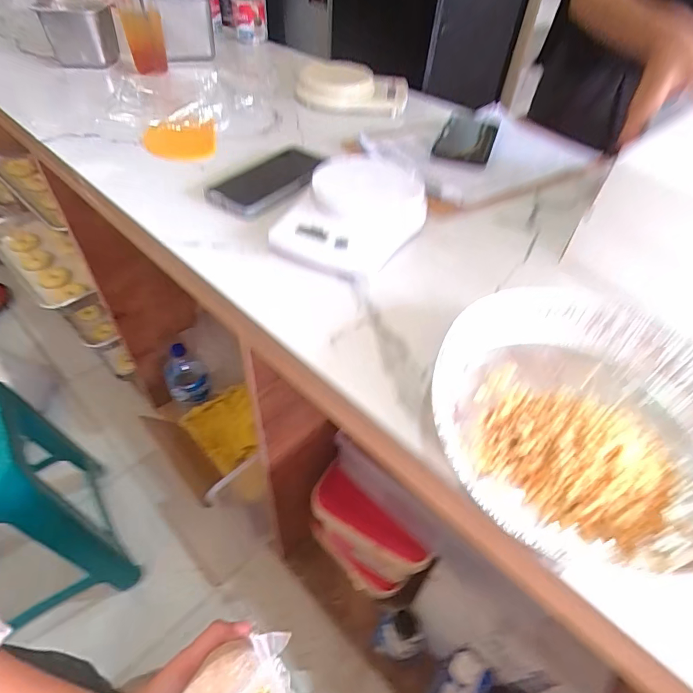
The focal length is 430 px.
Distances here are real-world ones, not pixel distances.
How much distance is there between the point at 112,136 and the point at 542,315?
2.148 ft

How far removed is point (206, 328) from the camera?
0.98 metres

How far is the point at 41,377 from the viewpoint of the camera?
120.5 centimetres

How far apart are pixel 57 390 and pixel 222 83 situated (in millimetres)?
1006

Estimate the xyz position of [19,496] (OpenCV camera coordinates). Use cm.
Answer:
(-51.1, 23.4, 67.7)

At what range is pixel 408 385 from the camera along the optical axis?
353 mm

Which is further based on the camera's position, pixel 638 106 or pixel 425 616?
pixel 425 616

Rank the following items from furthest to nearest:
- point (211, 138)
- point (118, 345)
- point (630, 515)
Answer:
point (118, 345)
point (211, 138)
point (630, 515)

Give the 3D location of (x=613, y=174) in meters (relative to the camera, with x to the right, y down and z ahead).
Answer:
(0.244, -0.158, 0.397)

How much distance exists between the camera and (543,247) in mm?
493

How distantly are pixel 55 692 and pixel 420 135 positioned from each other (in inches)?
28.73

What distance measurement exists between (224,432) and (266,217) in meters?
0.60

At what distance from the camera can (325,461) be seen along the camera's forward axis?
77.0 centimetres

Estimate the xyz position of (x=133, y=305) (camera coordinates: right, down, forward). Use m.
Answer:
(-0.458, -0.088, 0.931)

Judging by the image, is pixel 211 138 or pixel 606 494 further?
pixel 211 138

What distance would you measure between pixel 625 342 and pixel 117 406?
52.28 inches

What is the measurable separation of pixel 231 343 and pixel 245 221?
54.5 cm

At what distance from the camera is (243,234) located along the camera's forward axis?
475 mm

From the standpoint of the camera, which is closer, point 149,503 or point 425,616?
point 425,616

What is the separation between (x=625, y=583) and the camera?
262 mm

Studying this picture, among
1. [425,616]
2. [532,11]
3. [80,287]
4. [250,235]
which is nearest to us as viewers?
[250,235]

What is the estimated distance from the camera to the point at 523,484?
0.29 metres

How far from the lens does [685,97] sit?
47.6 cm
